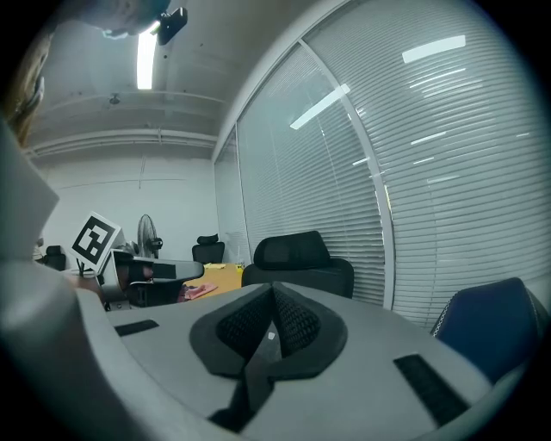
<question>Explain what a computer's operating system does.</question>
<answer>An operating system manages a computer's hardware and lets other programs run on it.</answer>
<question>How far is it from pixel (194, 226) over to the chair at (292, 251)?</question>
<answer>Best guess: 199.9 cm.</answer>
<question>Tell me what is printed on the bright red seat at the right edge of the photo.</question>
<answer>The seat at the right edge is dark blue, not bright red, and no print can be seen on it.</answer>
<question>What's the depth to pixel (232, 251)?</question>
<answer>About 164.1 cm.</answer>
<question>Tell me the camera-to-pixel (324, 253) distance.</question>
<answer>It's 50.3 cm away.</answer>
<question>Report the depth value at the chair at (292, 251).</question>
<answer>It's roughly 59.1 cm from the lens.</answer>
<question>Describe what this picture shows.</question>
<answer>A fisheye view of an office-like room shows a dark gripper in front, with chairs, tables, a fan, a black-and-white square marker and glass panels with closed blinds behind it.</answer>
